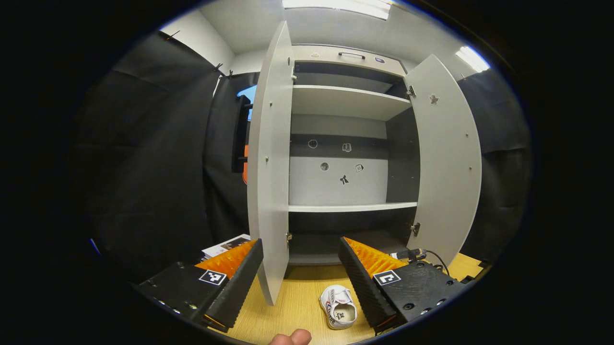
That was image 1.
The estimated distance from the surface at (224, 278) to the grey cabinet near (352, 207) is 38.4 centimeters.
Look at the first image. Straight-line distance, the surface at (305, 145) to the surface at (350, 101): 30.3 centimeters.
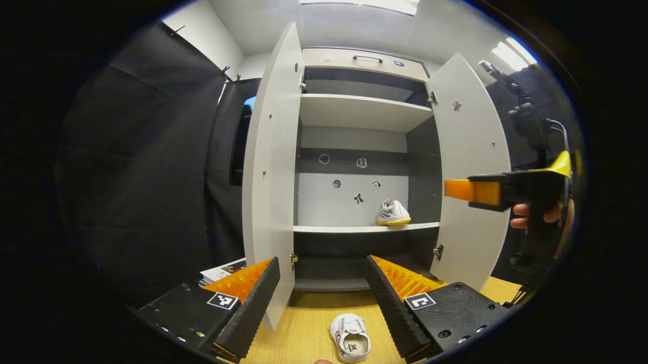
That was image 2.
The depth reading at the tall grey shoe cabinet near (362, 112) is 56.9 centimeters.
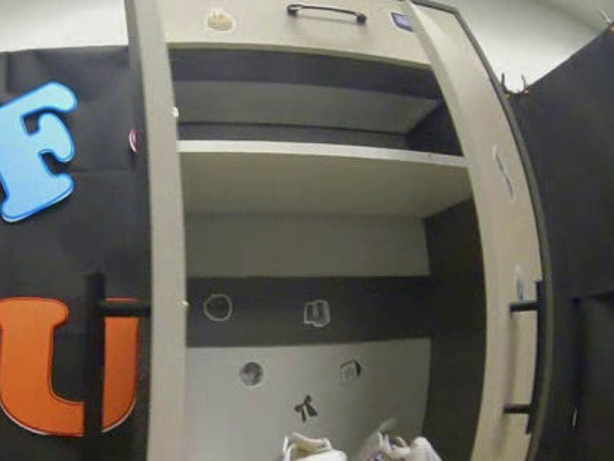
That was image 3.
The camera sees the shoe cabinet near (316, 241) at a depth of 77.4 centimeters.
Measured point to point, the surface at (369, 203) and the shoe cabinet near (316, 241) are 11.3 centimeters apart.
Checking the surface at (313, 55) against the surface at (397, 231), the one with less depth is the surface at (313, 55).
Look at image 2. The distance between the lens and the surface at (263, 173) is 23.5 centimeters.
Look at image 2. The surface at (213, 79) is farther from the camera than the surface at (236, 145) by 52.3 centimeters.
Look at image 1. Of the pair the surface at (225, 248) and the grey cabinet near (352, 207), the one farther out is the surface at (225, 248).
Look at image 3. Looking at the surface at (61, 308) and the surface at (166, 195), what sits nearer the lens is the surface at (166, 195).
